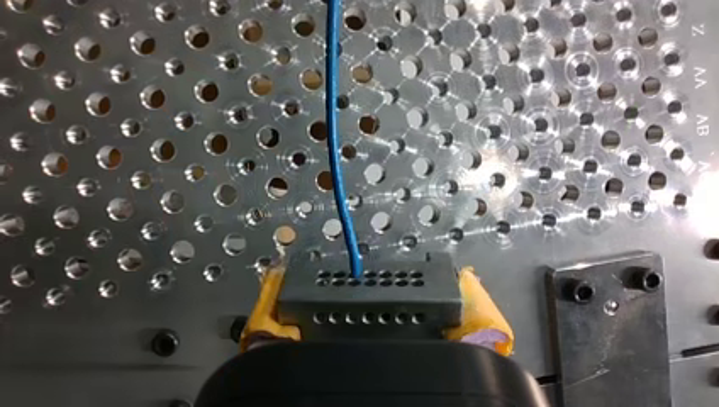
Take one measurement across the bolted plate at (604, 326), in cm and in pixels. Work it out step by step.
Physical span ≈ 5.0 cm
Opposite edges: (552, 335), (665, 327)
Span in pixels = √((665 − 552)² + (335 − 327)²) = 113 px
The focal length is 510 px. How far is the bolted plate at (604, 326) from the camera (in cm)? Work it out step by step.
Depth = focal length × physical span / span in pixels = 510 × 5.0 / 113 = 22.6 cm
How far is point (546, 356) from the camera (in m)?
0.22
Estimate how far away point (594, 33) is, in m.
0.21
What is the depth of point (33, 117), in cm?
19.0
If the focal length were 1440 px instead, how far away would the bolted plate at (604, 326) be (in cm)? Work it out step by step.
Depth = focal length × physical span / span in pixels = 1440 × 5.0 / 113 = 63.7 cm
